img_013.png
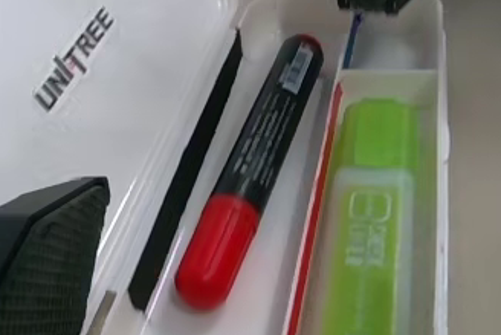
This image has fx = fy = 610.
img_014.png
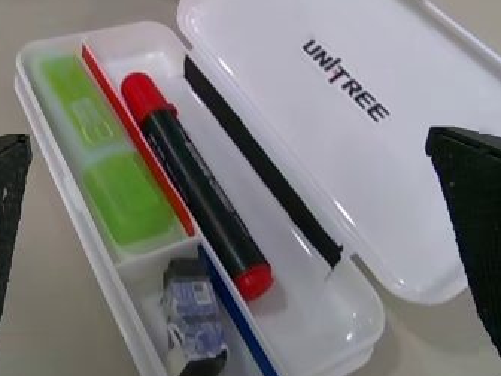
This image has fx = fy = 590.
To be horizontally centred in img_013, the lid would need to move right.
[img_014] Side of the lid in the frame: right.
